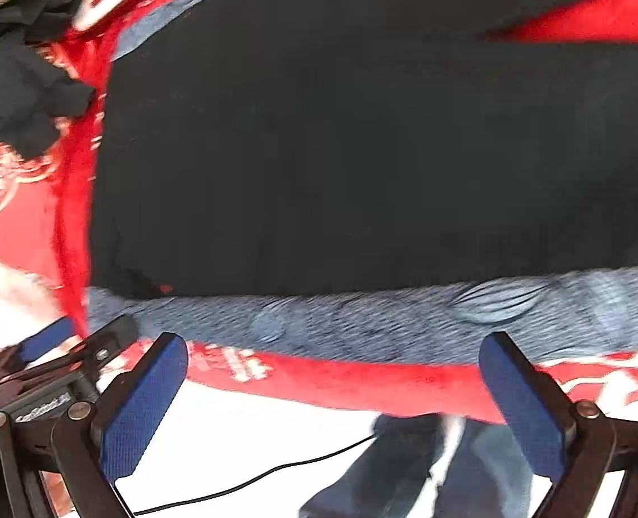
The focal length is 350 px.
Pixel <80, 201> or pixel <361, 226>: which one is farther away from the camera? pixel <80, 201>
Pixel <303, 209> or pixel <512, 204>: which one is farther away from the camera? pixel <303, 209>
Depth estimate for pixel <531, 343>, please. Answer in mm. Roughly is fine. 169 millimeters
